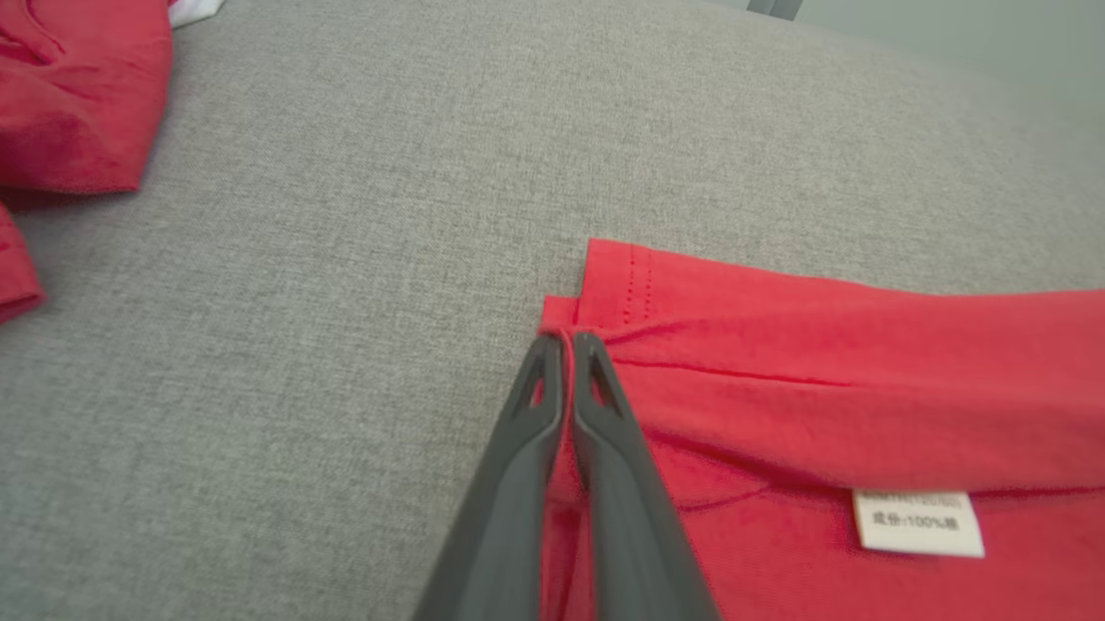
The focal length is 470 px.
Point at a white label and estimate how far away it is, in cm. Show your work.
Pixel: (918, 523)
Opposite edges: (857, 523), (978, 525)
Size in the image = √((978 - 857)² + (525 - 523)²) = 121 px
Physical size ≈ 2.9 cm
Depth = focal length · physical size / size in the image = 470 · 2.9 / 121 = 11.3 cm
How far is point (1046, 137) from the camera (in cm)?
25.7
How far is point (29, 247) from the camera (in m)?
0.13
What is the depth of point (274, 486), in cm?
10.5
